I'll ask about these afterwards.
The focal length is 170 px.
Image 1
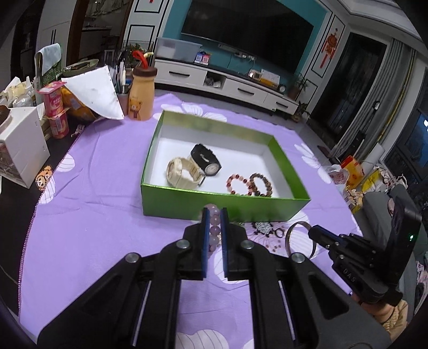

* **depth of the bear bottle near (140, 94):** 13.6 in
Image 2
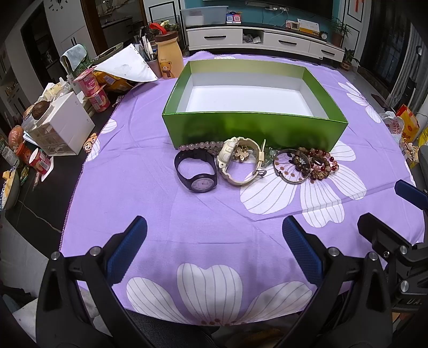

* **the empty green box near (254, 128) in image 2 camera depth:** 8.4 in
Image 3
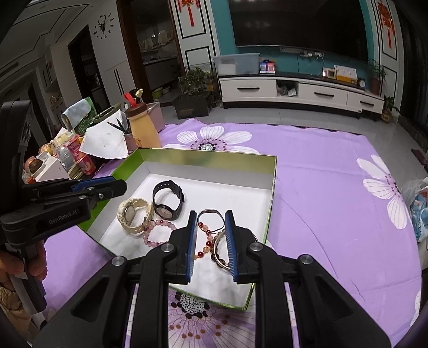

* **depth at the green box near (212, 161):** 11.0 in
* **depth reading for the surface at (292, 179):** 11.4 in
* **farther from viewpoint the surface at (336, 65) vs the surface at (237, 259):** The surface at (336, 65)
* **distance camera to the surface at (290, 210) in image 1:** 10.5 in
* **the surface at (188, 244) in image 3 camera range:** 3.4 in
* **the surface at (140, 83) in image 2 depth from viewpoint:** 15.7 in
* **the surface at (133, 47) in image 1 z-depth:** 50.7 in
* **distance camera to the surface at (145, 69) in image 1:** 12.3 in
